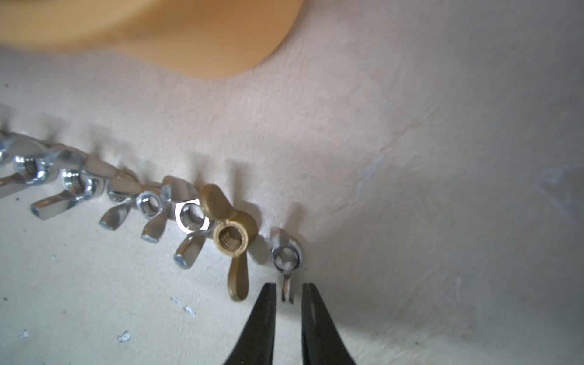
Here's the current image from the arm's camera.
Need depth of the point at [106, 254] from the camera. Use metres. Digits only.
0.124
Not the pixel distance, the real one: how far is the point at [106, 254] from the point at [344, 253] (metres)? Digits only.
0.139
How far does the camera sit from the point at [510, 35] (metres)? Digits only.
0.079
